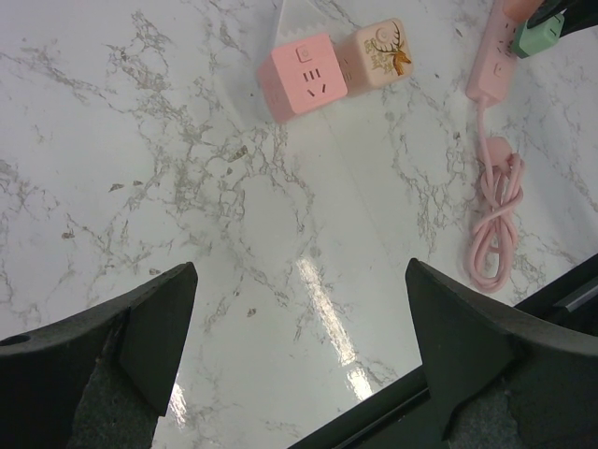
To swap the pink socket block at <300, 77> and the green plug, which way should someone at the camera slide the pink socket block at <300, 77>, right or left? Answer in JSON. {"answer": "right"}
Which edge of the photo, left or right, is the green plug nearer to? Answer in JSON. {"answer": "right"}
